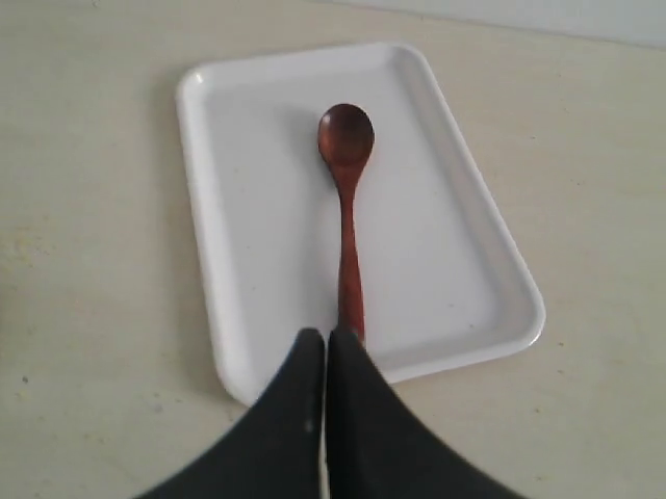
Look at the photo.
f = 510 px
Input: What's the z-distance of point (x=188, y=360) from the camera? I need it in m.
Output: Approx. 0.300 m.
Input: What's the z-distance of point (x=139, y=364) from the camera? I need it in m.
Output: Approx. 0.298 m.
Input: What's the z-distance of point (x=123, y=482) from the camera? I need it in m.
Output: Approx. 0.267 m.
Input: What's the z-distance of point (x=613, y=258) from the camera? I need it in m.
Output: Approx. 0.348 m.
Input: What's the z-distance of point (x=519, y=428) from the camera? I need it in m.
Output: Approx. 0.288 m.
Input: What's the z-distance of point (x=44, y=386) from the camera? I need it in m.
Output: Approx. 0.290 m.
